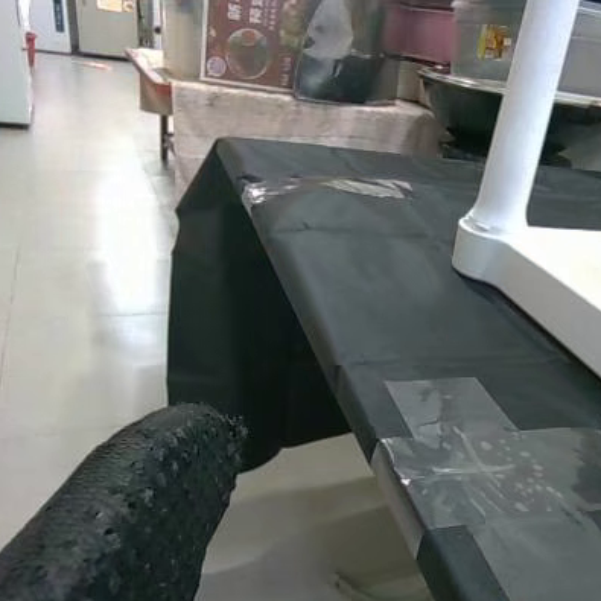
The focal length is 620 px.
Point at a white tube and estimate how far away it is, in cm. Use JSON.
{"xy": [499, 209], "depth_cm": 45.0}
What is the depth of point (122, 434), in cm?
8.2
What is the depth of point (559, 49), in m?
0.405
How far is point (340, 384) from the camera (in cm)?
32.6
